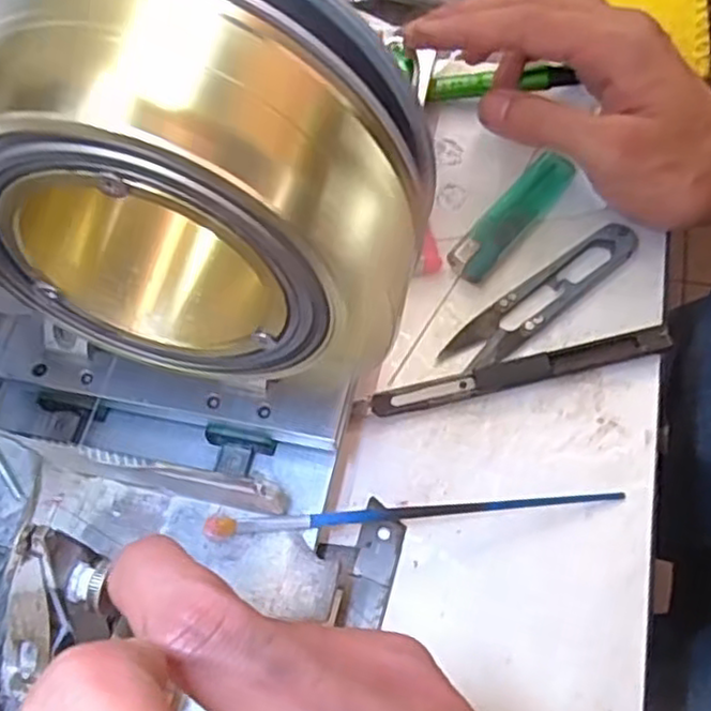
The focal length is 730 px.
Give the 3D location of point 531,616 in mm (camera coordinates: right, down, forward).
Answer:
(67, 100, 276)

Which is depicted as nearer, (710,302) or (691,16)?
(691,16)

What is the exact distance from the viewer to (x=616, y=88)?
0.317 metres

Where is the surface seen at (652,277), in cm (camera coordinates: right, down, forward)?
(13.3, -3.4, 34.5)

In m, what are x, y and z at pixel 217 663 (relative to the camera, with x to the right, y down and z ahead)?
(-0.022, 0.049, 0.111)

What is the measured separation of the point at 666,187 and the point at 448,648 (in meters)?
0.206

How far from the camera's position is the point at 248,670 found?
0.111 m

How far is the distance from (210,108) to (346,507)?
0.185 metres

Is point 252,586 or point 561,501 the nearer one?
point 252,586

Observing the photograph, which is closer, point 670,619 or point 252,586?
point 252,586

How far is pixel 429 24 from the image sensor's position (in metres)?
0.336

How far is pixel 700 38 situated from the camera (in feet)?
1.327

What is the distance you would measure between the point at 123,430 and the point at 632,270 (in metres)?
0.236

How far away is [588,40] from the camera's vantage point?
1.034 ft

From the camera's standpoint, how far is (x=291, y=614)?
0.250m

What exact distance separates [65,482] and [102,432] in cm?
2.7

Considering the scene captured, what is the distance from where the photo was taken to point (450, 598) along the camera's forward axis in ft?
0.916

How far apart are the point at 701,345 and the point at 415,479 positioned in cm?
22.9

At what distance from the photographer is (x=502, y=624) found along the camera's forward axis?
0.900ft

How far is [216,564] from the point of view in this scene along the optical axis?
26.3 cm

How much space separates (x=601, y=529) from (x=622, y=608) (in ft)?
0.102

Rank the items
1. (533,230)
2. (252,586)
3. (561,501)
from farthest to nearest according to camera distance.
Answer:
(533,230), (561,501), (252,586)

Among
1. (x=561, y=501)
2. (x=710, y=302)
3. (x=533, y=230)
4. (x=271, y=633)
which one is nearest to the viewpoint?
(x=271, y=633)
